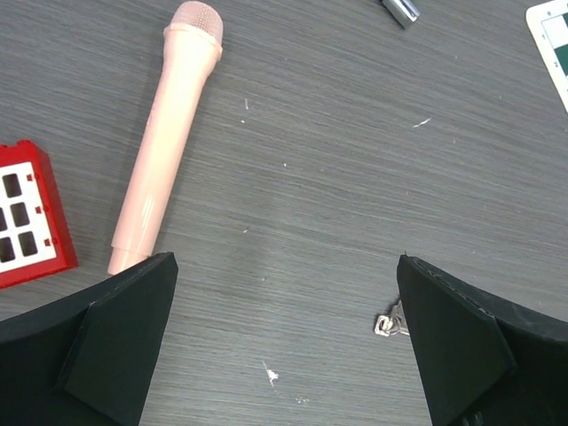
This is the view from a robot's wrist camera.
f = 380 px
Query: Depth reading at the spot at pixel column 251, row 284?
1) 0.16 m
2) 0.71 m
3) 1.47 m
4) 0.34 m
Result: 4
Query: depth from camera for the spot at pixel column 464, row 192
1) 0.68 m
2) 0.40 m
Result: 2
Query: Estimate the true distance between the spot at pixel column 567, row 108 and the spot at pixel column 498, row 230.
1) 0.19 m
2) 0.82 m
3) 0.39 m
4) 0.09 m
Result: 1
